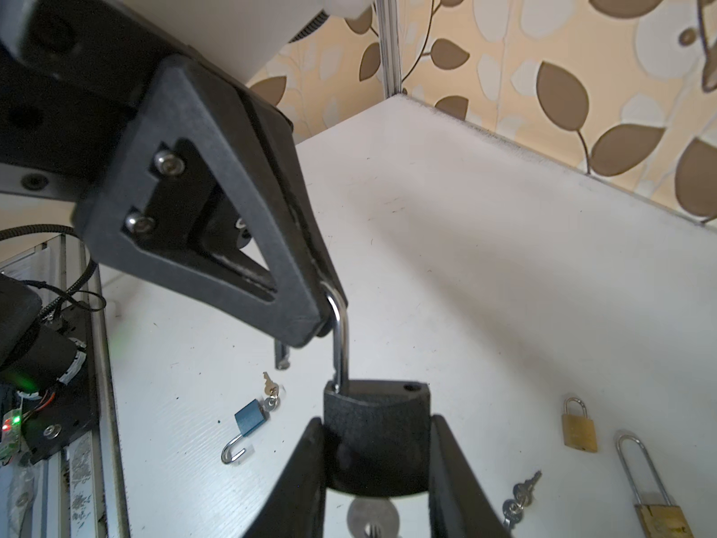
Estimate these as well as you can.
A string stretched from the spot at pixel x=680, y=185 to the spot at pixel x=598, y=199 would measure 0.10 m.
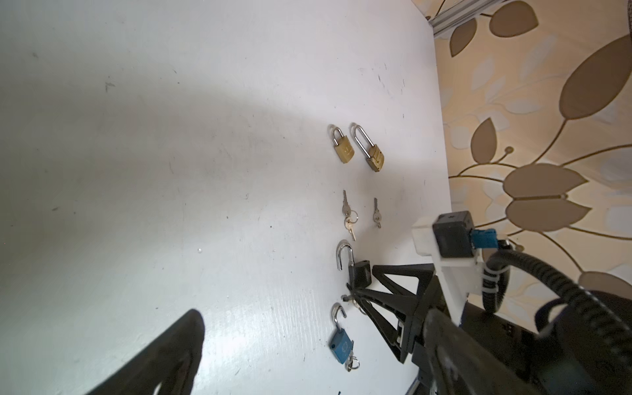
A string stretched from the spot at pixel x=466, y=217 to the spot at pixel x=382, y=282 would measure 0.15 m.
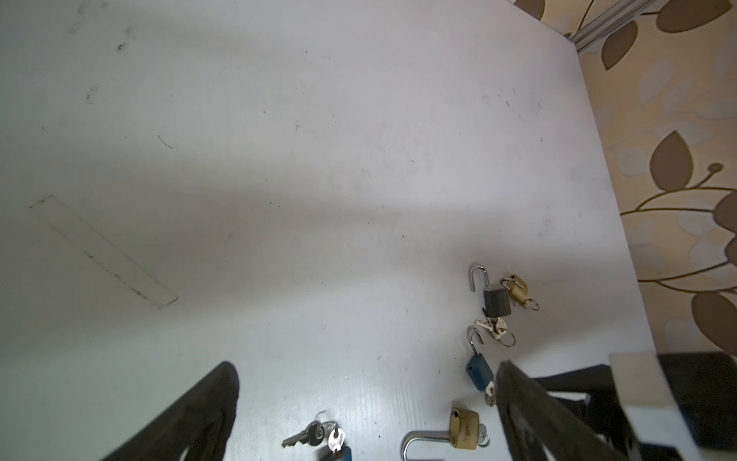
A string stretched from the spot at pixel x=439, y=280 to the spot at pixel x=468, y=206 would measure 0.10 m.
